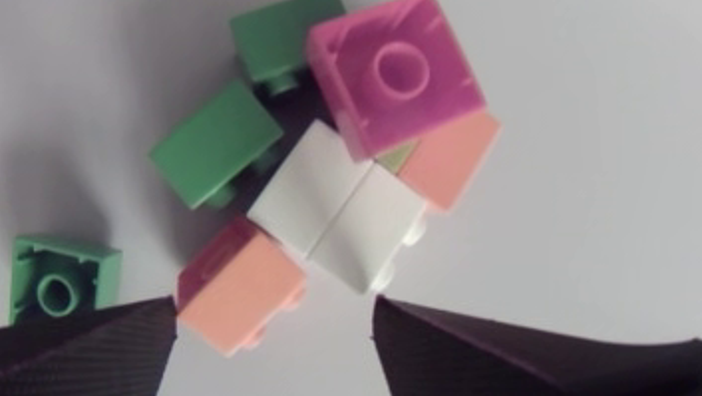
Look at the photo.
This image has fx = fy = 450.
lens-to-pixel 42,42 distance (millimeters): 128
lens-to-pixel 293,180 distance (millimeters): 115
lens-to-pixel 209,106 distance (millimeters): 111
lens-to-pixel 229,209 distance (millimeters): 142
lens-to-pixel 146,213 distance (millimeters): 137
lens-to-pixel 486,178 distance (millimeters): 160
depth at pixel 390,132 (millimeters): 99
